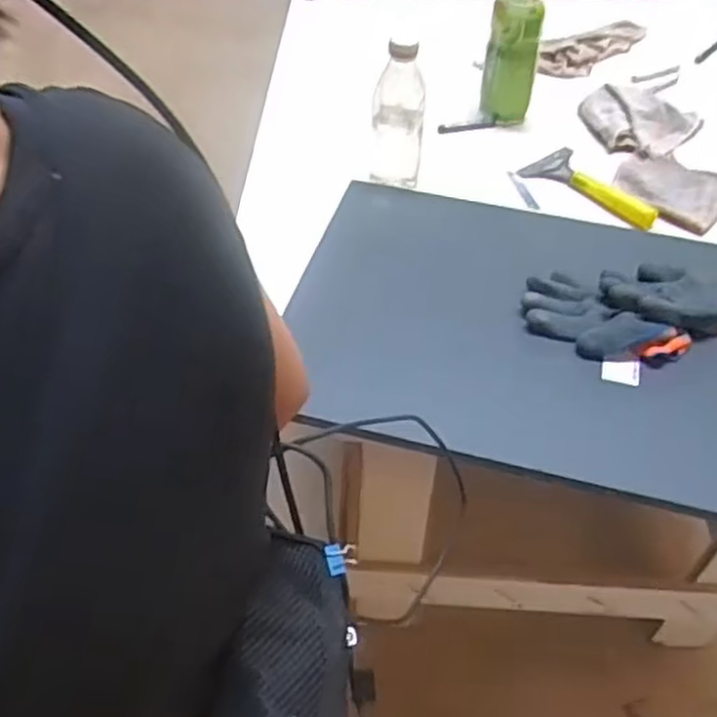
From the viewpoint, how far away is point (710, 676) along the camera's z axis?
1310 millimetres

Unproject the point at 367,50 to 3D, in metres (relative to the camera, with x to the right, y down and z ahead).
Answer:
(0.017, -0.610, 1.478)

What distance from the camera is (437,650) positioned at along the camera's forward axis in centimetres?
141.8

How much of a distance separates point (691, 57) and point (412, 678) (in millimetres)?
1318

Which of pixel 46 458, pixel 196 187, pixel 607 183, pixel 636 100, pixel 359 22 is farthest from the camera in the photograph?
pixel 359 22

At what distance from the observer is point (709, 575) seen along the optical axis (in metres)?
1.40

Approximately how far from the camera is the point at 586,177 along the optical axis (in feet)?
3.77

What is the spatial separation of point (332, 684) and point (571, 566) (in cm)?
110.7

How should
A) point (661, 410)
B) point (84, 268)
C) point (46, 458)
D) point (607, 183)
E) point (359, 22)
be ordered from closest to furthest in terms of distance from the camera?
point (46, 458), point (84, 268), point (661, 410), point (607, 183), point (359, 22)

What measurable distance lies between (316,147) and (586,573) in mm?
937

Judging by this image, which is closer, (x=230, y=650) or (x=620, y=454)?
(x=230, y=650)

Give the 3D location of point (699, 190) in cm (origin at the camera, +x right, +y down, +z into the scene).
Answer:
(52.3, -25.7, 114.4)

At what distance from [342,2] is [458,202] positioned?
0.73 m

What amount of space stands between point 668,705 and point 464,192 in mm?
969

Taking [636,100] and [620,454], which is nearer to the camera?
[620,454]

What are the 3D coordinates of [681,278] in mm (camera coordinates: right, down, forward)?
(414, -102, 957)

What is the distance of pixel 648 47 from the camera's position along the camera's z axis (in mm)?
1486

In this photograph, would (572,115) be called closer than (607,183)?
No

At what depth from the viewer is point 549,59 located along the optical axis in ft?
4.70

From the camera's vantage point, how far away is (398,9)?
158.7cm

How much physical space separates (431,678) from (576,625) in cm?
29.0

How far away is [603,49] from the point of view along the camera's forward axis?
1469 millimetres

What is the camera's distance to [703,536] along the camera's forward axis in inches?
58.23
